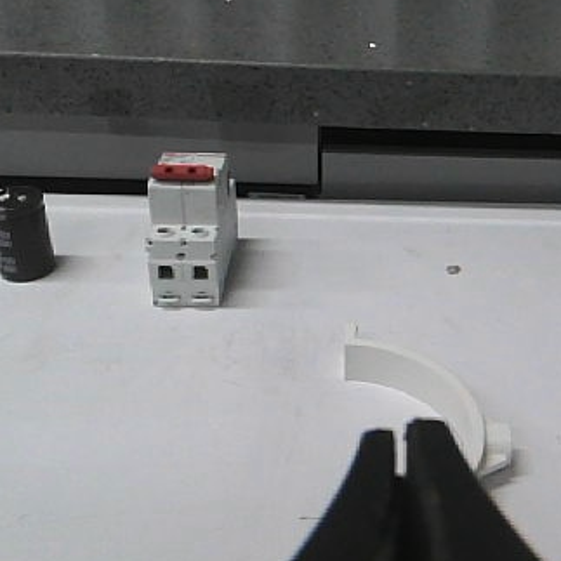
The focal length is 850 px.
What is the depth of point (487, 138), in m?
0.586
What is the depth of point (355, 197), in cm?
59.3
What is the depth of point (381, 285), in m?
0.489
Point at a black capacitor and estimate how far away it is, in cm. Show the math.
Pixel: (23, 252)
Endpoints: (10, 186), (28, 280)
Size in the image = √((28 − 10)² + (280 − 186)²) = 96 px
True size ≈ 5.2 cm
Distance from the camera = focal length × true size ÷ size in the image = 850 × 5.2 ÷ 96 = 46.0 cm
